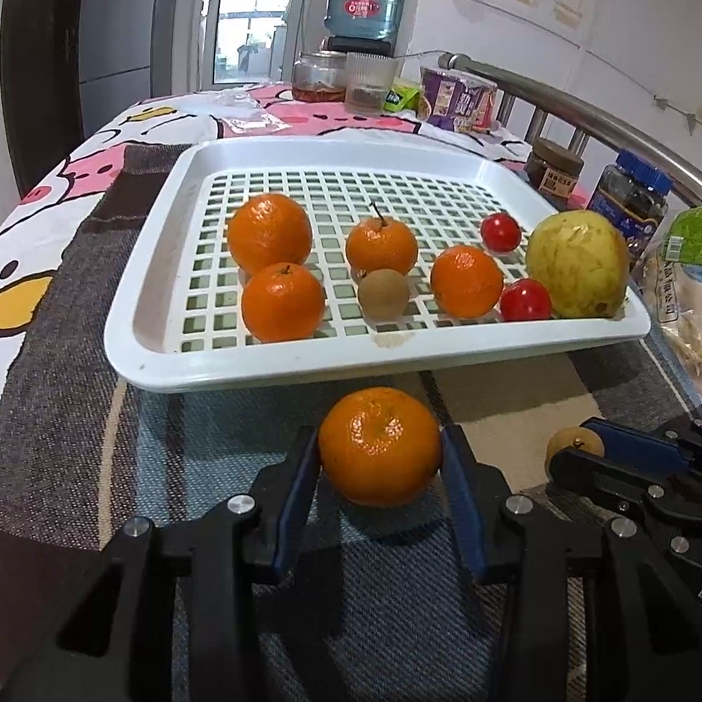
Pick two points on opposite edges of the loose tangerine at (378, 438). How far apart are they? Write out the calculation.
True size ≈ 3.9 cm
Edges: (378, 386), (378, 507)
Size in the image = 507 - 386 = 121 px
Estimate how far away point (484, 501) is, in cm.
8.0
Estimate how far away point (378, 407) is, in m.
0.11
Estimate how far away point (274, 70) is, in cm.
216.7
